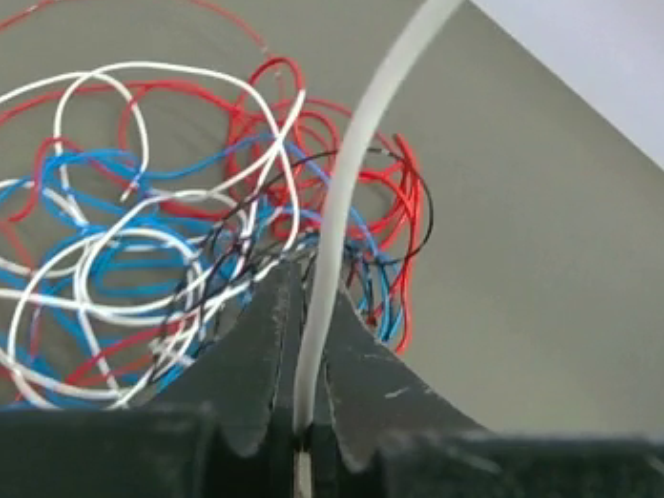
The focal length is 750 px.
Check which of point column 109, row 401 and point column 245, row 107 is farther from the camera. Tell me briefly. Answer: Point column 245, row 107, by depth.
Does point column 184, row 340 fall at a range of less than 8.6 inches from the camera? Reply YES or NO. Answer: NO
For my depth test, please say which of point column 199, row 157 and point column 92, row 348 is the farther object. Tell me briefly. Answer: Probably point column 199, row 157.
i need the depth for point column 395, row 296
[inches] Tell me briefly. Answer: 13.9 inches.
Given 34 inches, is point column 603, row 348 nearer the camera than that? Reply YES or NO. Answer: YES
